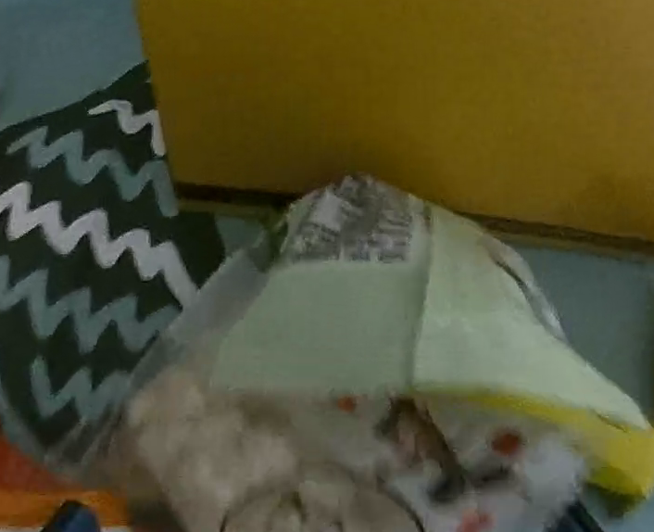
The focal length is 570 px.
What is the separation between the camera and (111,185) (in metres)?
0.178

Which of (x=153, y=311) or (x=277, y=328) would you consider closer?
(x=277, y=328)

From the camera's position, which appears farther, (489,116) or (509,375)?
(489,116)

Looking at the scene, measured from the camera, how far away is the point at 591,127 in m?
0.127

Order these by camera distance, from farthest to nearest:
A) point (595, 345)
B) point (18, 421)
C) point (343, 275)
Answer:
point (595, 345), point (18, 421), point (343, 275)

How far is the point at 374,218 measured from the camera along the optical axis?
12.9cm

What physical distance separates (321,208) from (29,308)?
0.095m

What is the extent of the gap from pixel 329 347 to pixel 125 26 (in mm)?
170

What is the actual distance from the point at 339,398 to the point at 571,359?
1.86 inches

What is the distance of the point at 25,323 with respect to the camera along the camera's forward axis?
6.11 inches

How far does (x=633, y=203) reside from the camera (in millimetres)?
155

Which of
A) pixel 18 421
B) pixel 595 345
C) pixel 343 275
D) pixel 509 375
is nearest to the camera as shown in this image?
pixel 509 375

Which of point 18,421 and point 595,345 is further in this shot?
point 595,345

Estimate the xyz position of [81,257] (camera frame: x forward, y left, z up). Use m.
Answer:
(0.168, 0.076, 0.004)

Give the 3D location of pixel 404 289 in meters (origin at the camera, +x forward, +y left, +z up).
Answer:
(0.111, -0.015, -0.004)

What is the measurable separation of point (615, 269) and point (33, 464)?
19.8 cm

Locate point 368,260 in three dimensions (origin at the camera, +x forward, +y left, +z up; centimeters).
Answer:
(11.8, -0.9, 0.1)

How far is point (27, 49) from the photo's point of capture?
7.84 inches

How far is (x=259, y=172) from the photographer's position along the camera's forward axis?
0.516 feet

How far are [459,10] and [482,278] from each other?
5.4 centimetres

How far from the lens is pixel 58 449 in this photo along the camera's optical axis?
0.471 feet

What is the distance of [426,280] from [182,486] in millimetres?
67

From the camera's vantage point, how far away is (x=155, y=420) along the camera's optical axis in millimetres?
122
